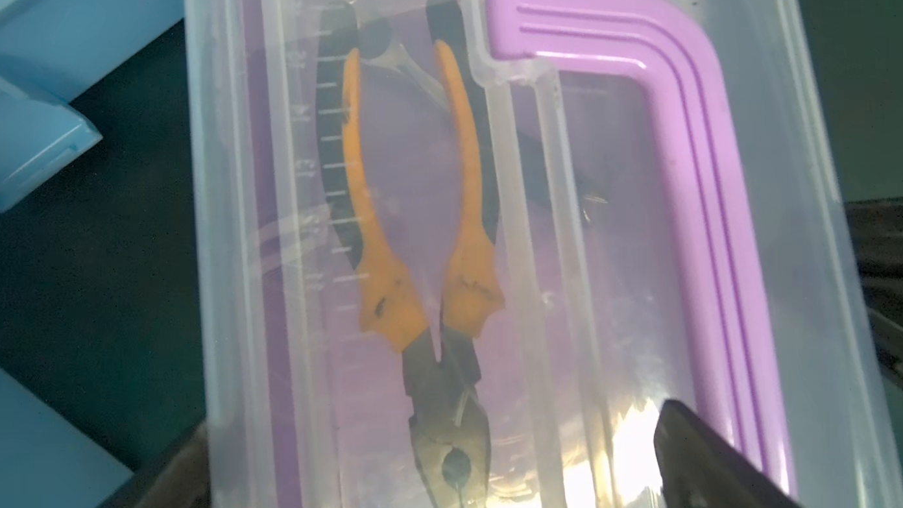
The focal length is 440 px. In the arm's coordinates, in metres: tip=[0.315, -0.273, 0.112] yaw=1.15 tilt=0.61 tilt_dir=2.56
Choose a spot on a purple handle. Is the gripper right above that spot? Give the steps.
Purple handle: at (602, 32)
Spot straight below the gripper: (419, 342)
Offset right in the image ≈ 0.043 m
Offset up in the image ≈ 0.093 m
Image right, in the arm's axes = (cos(yaw), sin(yaw)) = (cos(1.15), sin(1.15)) = (0.408, 0.913)
Image up, in the arm's axes = (-sin(yaw), cos(yaw)) = (-0.913, 0.408)
Move = offset right × image right + offset up × image up = 0.043 × (0.408, 0.913) + 0.093 × (-0.913, 0.408) = (-0.067, 0.077) m
Target = tip + move = (0.315, -0.273) + (-0.067, 0.077) = (0.248, -0.196) m
Length of the move = √((-0.067)² + 0.077²) = 0.102 m
Lined up (within 0.02 m)? 0.102 ≥ 0.02, so no
